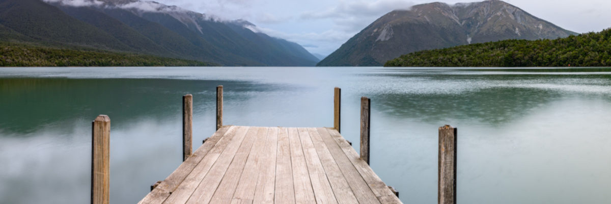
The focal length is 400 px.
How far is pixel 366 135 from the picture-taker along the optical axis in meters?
5.91

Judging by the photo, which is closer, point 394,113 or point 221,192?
point 221,192

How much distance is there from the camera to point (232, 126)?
28.2 feet

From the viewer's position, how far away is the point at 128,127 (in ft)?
39.3

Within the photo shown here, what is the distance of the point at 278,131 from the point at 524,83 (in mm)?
30992

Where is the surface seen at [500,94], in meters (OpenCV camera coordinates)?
(11.64, -0.47, 23.62)

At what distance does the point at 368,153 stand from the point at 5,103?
60.3 ft

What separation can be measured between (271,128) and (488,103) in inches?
551

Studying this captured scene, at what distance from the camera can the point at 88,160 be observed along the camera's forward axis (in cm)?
783

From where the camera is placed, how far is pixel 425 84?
1296 inches

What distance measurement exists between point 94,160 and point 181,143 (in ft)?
22.2

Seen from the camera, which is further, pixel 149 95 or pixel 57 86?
pixel 57 86

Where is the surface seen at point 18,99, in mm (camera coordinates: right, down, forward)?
(-13970, -111, 19219)

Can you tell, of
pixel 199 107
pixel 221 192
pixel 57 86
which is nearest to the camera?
pixel 221 192

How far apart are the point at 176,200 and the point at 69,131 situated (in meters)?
9.04

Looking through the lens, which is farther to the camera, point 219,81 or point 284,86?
point 219,81

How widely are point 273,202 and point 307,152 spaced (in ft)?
7.68

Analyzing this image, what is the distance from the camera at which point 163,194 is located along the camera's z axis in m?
3.93

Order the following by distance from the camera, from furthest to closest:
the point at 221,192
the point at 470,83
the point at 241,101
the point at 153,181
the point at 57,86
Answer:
the point at 470,83 → the point at 57,86 → the point at 241,101 → the point at 153,181 → the point at 221,192

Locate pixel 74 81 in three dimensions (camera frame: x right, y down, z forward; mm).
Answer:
(-19733, -1715, 33719)

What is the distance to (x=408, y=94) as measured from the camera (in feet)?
79.3

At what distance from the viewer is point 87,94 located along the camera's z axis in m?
22.8

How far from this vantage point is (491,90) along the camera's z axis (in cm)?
2664
